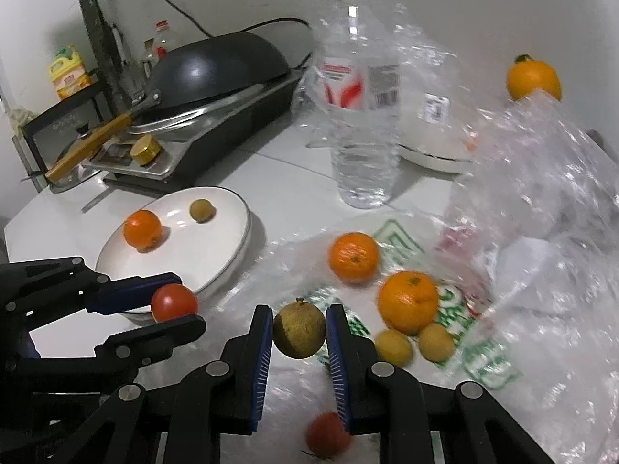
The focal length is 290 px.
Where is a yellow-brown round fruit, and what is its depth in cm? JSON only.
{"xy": [298, 327], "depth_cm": 11.6}
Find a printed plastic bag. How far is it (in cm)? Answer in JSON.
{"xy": [489, 353], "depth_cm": 16.1}
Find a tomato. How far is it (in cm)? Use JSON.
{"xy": [327, 436], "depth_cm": 13.3}
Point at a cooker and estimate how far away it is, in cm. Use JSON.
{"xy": [238, 121], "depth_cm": 42.0}
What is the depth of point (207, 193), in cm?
32.6
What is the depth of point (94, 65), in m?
0.804
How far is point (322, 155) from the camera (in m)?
0.408
